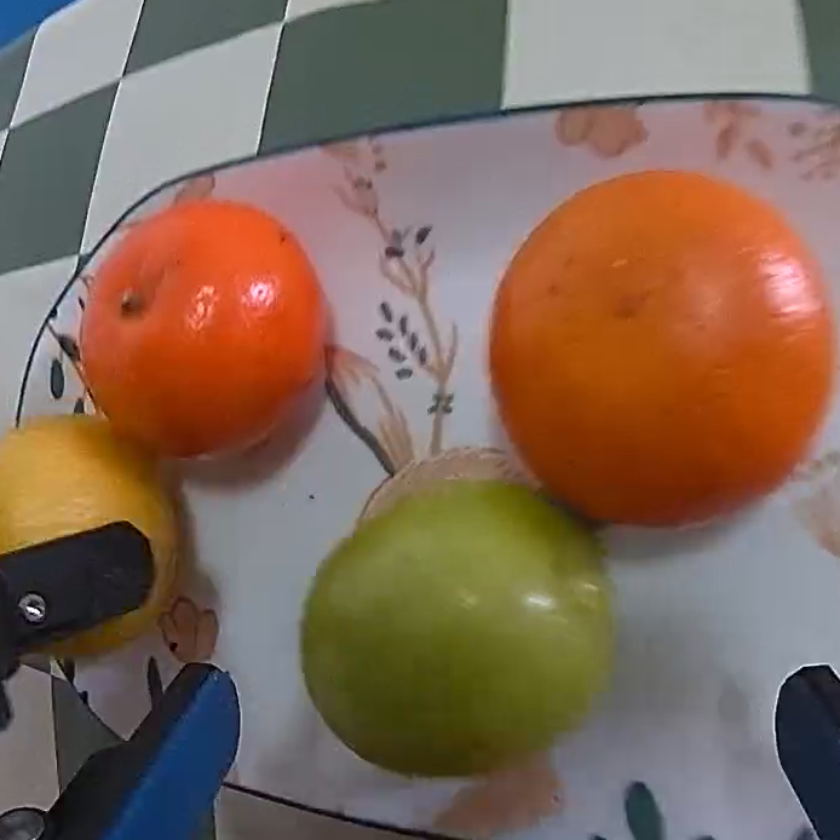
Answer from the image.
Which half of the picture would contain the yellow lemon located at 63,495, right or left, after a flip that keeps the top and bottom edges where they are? right
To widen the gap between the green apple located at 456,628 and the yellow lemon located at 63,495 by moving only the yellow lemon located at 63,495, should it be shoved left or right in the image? left
